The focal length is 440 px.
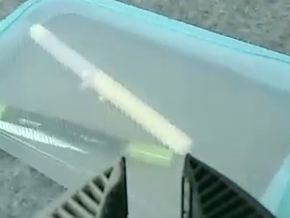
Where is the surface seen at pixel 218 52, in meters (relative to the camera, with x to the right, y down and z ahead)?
(0.041, -0.031, 0.241)

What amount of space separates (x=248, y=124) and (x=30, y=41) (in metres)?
0.134

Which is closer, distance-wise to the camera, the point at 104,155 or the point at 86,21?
the point at 104,155

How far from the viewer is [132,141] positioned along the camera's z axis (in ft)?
0.686

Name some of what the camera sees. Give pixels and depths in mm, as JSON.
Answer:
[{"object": "green-tipped pen", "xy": [45, 128], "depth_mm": 218}, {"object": "white pen", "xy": [107, 88], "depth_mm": 227}]

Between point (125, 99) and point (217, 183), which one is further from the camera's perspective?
point (125, 99)

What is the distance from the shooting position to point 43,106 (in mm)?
225

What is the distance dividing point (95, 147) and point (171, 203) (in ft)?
0.146

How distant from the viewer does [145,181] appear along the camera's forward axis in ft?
0.658

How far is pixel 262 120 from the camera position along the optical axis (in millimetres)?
205

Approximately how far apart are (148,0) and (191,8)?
1.14 inches

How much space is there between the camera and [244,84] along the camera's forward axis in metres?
0.228

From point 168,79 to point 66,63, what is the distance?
0.187 feet

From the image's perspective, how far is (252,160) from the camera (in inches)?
7.67

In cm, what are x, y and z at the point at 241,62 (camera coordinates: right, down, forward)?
(5.3, -2.5, 23.5)

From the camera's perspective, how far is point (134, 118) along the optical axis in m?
0.216

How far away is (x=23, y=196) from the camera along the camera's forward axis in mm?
213

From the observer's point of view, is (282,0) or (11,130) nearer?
(11,130)
